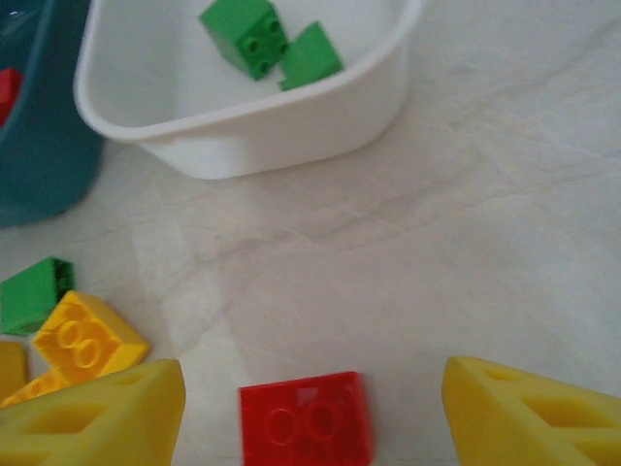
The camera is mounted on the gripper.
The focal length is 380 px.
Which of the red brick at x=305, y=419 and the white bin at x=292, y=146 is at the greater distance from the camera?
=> The white bin, by depth.
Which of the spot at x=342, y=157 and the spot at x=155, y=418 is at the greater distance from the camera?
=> The spot at x=342, y=157, by depth.
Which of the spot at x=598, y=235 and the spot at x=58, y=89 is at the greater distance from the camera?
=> The spot at x=58, y=89, by depth.
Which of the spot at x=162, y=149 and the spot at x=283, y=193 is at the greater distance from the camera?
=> The spot at x=283, y=193, by depth.
